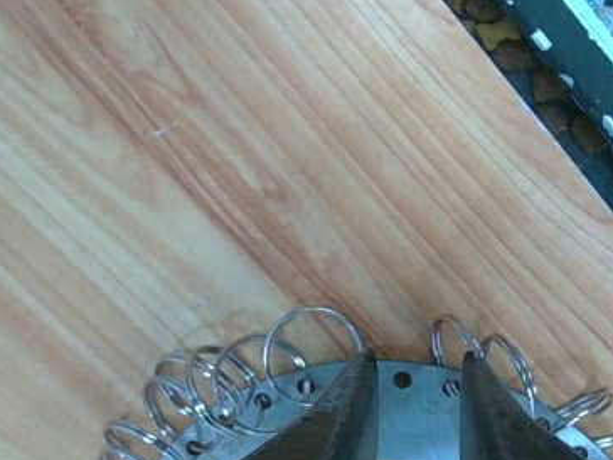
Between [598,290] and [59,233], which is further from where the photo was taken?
[59,233]

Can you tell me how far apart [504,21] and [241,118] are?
0.059m

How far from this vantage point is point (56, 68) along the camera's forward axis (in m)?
0.169

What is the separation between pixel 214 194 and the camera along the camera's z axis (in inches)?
6.60

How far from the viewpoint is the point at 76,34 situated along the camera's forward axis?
0.546 feet

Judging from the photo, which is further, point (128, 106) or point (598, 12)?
point (128, 106)

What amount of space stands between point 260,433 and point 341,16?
97 millimetres

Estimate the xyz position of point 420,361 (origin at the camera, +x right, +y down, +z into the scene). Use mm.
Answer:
(27, 30, 165)

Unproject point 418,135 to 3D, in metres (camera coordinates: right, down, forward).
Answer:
(0.024, -0.020, 0.154)

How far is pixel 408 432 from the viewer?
0.167 m

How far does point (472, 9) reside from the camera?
14.9cm

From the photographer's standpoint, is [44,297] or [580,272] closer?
[580,272]

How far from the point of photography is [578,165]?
0.489ft

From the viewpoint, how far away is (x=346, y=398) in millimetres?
116

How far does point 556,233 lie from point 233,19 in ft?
0.266

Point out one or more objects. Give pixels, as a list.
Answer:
- keyring (415,418)

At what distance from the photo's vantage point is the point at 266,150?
16.3 cm

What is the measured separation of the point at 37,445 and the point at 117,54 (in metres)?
0.101
